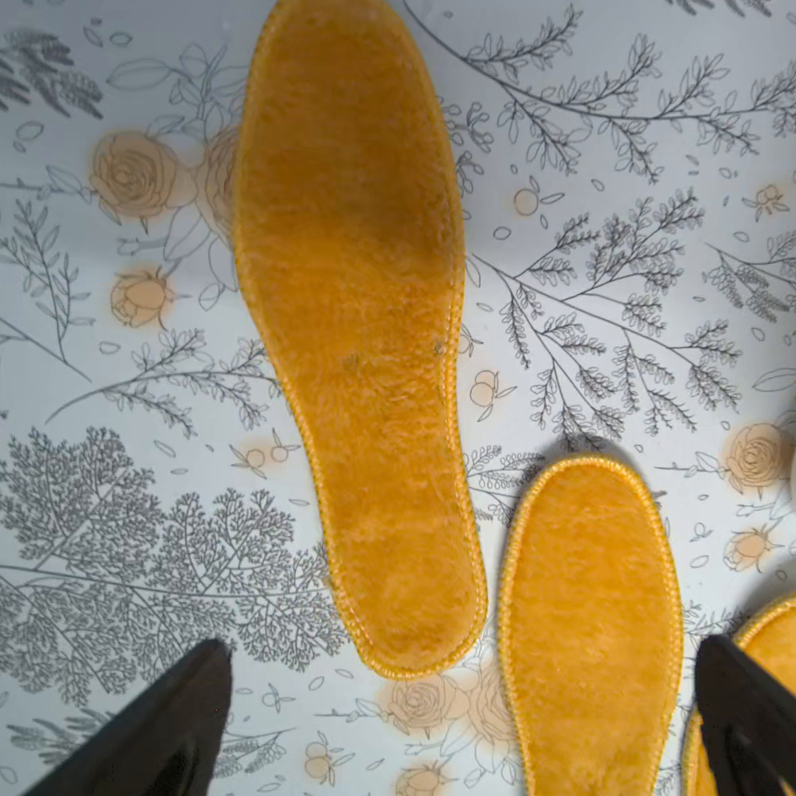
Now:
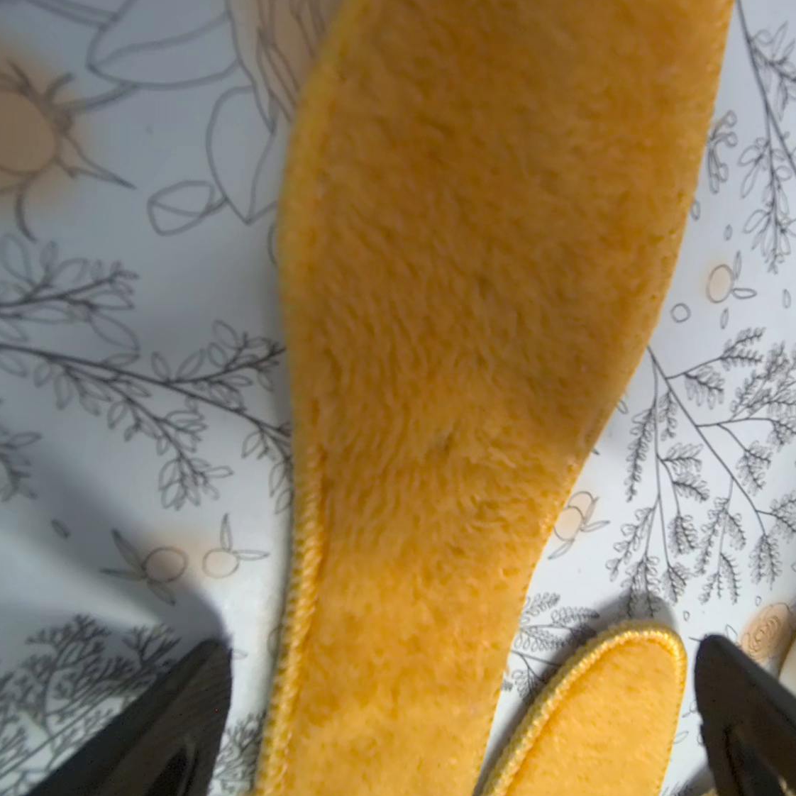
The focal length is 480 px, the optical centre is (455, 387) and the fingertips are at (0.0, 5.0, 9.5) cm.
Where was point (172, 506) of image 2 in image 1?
[249, 428]
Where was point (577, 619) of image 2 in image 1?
[525, 462]
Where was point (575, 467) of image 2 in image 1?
[444, 351]
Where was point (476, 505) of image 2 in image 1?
[386, 389]
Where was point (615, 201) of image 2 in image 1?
[397, 197]
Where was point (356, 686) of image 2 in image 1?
[358, 505]
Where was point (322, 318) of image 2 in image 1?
[266, 319]
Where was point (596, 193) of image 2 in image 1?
[383, 198]
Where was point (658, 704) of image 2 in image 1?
[623, 517]
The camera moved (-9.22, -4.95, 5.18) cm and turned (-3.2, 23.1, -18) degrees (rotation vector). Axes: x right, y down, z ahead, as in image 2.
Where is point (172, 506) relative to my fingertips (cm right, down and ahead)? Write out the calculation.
Match in image 1: (249, 428)
Lens distortion: small
With the camera's turn undone = (249, 428) rotated by (3.2, -23.1, 18) degrees = (-44, 285)
Disparity in y = 285 - 506 = -221 px
Pixels from centre = 285 - 387 = -102 px
Depth = (focal length * move down - pixels from centre * move ahead) / disparity = (480 * (-4.95) - (-102) * 5.18) / (-221) = (-2376 - (-528.36)) / (-221) = -1847.64 / (-221) = 8.4 cm
Right of the camera ≈ -5.0 cm
Down from the camera ≈ 1.9 cm
Offset = (right, down, depth) - fingertips = (-5.0, 1.9, 8.4) - (0.0, 5.0, 9.5) = (-5.0, -3.1, -1.1) cm
Between the fingers? no
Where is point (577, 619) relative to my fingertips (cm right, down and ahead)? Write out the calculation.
Match in image 1: (525, 462)
Lens distortion: small
With the camera's turn undone = (525, 462) rotated by (3.2, -23.1, 18) degrees = (308, 424)
Disparity in x = 308 - 577 = -269 px
Pixels from centre = 308 - 455 = -147 px
Depth = (focal length * move right - pixels from centre * move ahead) / disparity = (480 * (-9.22) - (-147) * 5.18) / (-269) = (-4425.6 - (-761.46)) / (-269) = -3664.14 / (-269) = 13.6 cm
Right of the camera ≈ 3.4 cm
Down from the camera ≈ 6.2 cm
Offset = (right, down, depth) - fingertips = (3.4, 6.2, 13.6) - (0.0, 5.0, 9.5) = (3.4, 1.2, 4.1) cm
Between the fingers? no
